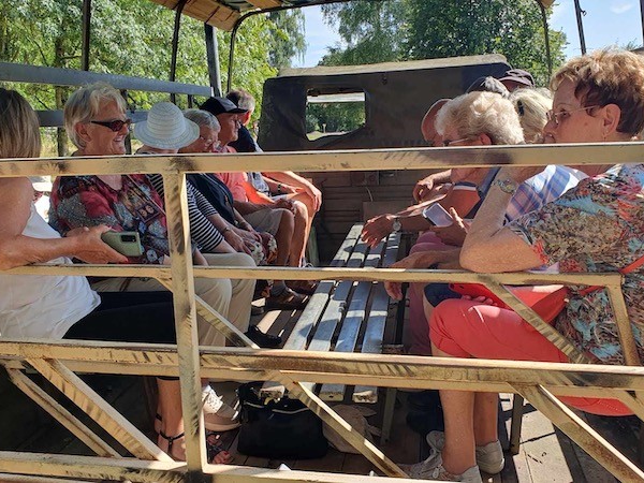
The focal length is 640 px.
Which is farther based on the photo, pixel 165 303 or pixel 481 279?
pixel 165 303

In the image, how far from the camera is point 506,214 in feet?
6.66

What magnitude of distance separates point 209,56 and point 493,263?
14.0ft

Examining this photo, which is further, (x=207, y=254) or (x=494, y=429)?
(x=207, y=254)

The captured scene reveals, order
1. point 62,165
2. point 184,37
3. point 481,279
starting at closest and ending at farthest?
point 62,165 < point 481,279 < point 184,37

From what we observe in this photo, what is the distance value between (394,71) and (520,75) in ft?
3.73

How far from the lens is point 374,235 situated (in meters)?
3.28

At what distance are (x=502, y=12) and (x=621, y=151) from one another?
19.7 meters

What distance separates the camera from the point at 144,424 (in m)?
2.92

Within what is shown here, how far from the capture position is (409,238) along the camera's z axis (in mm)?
4239

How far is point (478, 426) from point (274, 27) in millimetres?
11733

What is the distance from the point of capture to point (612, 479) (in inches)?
94.1

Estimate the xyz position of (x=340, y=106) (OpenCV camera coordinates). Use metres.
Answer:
(0.85, -6.18, 29.40)

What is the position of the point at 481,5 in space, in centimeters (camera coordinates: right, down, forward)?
(475, -703, 1932)

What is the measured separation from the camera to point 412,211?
11.1 feet

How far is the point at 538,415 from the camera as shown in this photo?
2.92 meters

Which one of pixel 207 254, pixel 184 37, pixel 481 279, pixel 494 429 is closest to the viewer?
pixel 481 279

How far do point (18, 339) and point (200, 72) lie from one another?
526 inches

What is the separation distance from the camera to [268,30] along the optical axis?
18183 mm

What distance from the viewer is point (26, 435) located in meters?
2.54

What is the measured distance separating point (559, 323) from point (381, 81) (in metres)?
3.24

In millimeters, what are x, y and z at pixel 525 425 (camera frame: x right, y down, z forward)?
(887, 804, 2838)

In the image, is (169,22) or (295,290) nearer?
(295,290)
